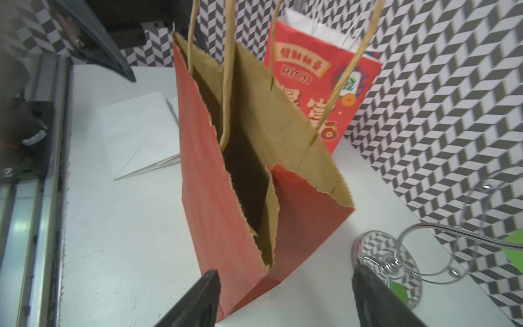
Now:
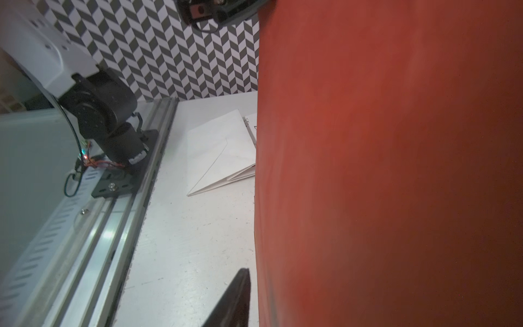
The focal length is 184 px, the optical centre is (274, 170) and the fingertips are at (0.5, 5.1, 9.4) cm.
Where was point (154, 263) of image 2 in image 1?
[90, 240]
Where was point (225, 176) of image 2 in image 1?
[154, 162]
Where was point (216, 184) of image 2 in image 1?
[144, 169]
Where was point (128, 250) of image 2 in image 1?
[53, 234]
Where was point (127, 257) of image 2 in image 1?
[54, 240]
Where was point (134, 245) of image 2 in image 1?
[60, 228]
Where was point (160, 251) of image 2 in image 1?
[94, 229]
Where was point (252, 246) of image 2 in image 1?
[186, 220]
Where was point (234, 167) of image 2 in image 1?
[162, 154]
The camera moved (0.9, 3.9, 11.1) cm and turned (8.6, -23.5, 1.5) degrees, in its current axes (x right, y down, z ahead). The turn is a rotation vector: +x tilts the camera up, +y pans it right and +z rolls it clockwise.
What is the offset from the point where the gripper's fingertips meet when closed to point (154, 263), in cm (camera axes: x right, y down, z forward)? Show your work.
In image 1: (90, 240)
Lens distortion: small
With the camera's turn undone = (90, 240) rotated by (-8.6, 23.5, -1.5) degrees = (197, 255)
Disparity in x = 197 - 154 = 43 px
Pixels from centre = 197 - 274 = -77 px
Depth = (focal length * move right - pixels from centre * move ahead) / disparity = (184 * 0.9 - (-77) * 11.1) / 43 = (165.6 - (-854.7)) / 43 = 1020.3 / 43 = 23.7 cm
Right of the camera ~ -15.6 cm
Down from the camera ~ 11.3 cm
Offset = (right, down, depth) - fingertips = (-15.6, 11.3, 23.7) - (0.5, 5.1, 9.4) = (-16.1, 6.2, 14.3) cm
Would the fingertips close on that exact spot? no
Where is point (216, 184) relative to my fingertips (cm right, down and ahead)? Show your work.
In image 1: (144, 169)
Lens distortion: small
With the camera's turn undone = (144, 169) rotated by (-8.6, 23.5, -1.5) degrees = (235, 197)
Disparity in x = 235 - 216 = 19 px
Pixels from centre = 235 - 274 = -39 px
Depth = (focal length * move right - pixels from centre * move ahead) / disparity = (184 * 0.9 - (-39) * 11.1) / 19 = (165.6 - (-432.9)) / 19 = 598.5 / 19 = 31.5 cm
Right of the camera = (x - centre x) * depth / focal length = (216 - 274) * 31.5 / 184 = -9.9 cm
Down from the camera = (y - centre y) * depth / focal length = (184 - 170) * 31.5 / 184 = 2.4 cm
Offset = (right, down, depth) - fingertips = (-9.9, 2.4, 31.5) - (0.5, 5.1, 9.4) = (-10.4, -2.7, 22.1) cm
Would the fingertips close on that exact spot? no
